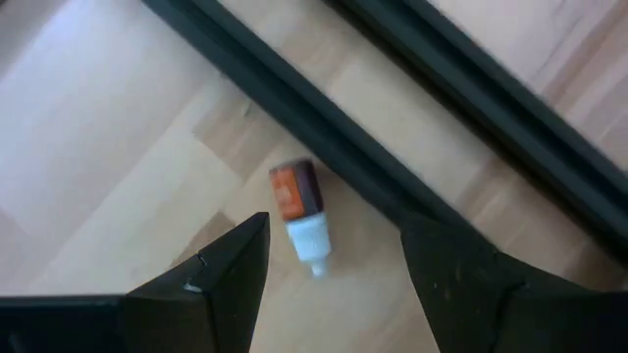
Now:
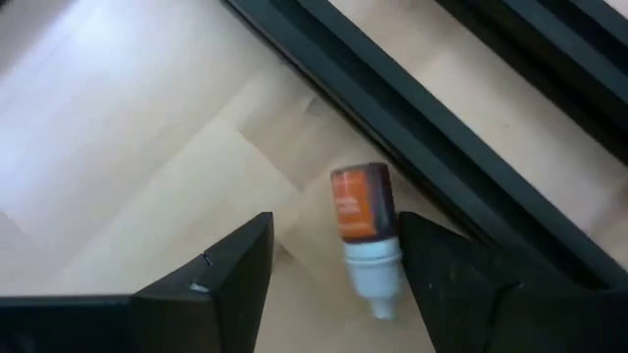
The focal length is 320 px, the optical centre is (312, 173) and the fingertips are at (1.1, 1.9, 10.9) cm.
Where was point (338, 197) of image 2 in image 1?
[276, 188]
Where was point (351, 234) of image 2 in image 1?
[288, 214]
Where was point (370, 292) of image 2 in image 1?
[307, 257]
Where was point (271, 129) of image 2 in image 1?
[218, 131]
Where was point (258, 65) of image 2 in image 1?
[204, 78]
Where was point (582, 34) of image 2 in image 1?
[444, 53]
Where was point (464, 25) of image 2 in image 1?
[367, 39]
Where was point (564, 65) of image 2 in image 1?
[435, 75]
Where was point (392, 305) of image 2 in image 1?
[325, 264]
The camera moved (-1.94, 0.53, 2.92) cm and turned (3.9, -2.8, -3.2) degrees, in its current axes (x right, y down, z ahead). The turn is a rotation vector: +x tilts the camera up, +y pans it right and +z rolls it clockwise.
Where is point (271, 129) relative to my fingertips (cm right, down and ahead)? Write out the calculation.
Match in image 1: (218, 131)
Lens distortion: small
Without the rotation = (218, 131) rotated by (-3.9, 2.8, 3.2) degrees = (237, 149)
Parallax in x = 237 - 271 = -34 px
Pixels from centre = 237 - 312 = -75 px
Depth = (focal length * move right - pixels from centre * move ahead) / parallax = (320 * (-1.94) - (-75) * 2.92) / (-34) = (-620.8 - (-219)) / (-34) = -401.8 / (-34) = 11.8 cm
Right of the camera = (x - centre x) * depth / focal length = (271 - 312) * 11.8 / 320 = -1.5 cm
Down from the camera = (y - centre y) * depth / focal length = (129 - 173) * 11.8 / 320 = -1.6 cm
Offset = (right, down, depth) - fingertips = (-1.5, -1.6, 11.8) - (1.1, 1.9, 10.9) = (-2.6, -3.5, 0.9) cm
Between the fingers? no
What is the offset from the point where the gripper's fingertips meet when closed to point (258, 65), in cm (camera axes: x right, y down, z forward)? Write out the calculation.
Match in image 1: (204, 78)
Lens distortion: small
Without the rotation = (204, 78) rotated by (-3.9, 2.8, 3.2) degrees = (228, 97)
Parallax in y = 97 - 65 = 32 px
Pixels from centre = 97 - 173 = -76 px
Depth = (focal length * move down - pixels from centre * move ahead) / parallax = (320 * 0.53 - (-76) * 2.92) / 32 = (169.6 - (-221.92)) / 32 = 391.52 / 32 = 12.2 cm
Right of the camera = (x - centre x) * depth / focal length = (258 - 312) * 12.2 / 320 = -2.1 cm
Down from the camera = (y - centre y) * depth / focal length = (65 - 173) * 12.2 / 320 = -4.1 cm
Offset = (right, down, depth) - fingertips = (-2.1, -4.1, 12.2) - (1.1, 1.9, 10.9) = (-3.2, -6.0, 1.3) cm
Between the fingers? no
